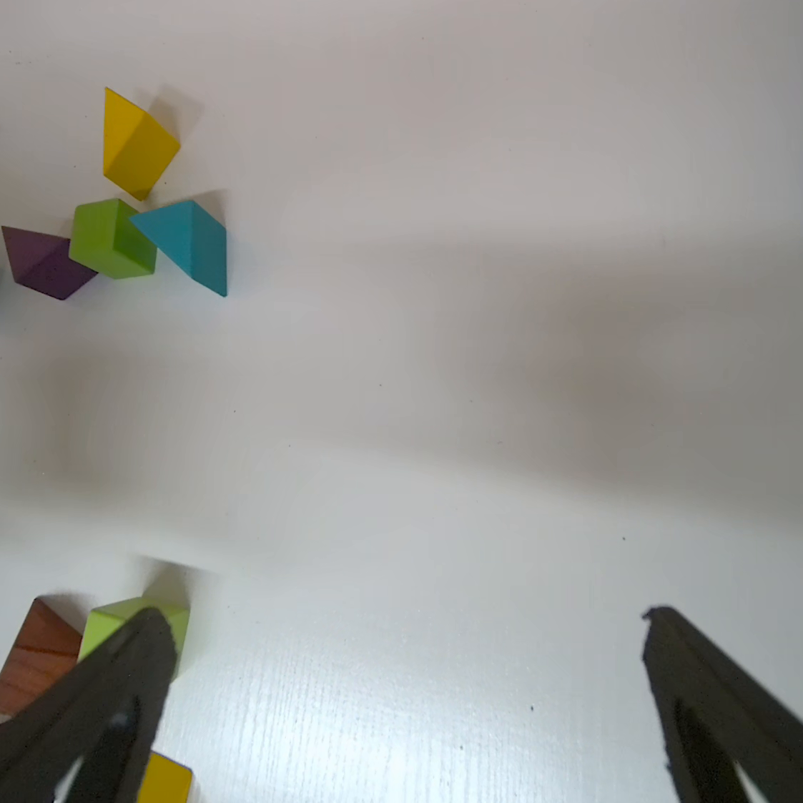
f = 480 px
The side offset from the fingertips to the green cube located at column 109, row 247 works out to 15.2 centimetres left.
Along the gripper's pointing direction, the green cube located at column 109, row 247 lies ahead of the fingertips by 19.1 centimetres.
The up/down offset of the green cube located at column 109, row 247 from the tool axis, in the end effector's frame, is 2.8 centimetres up.
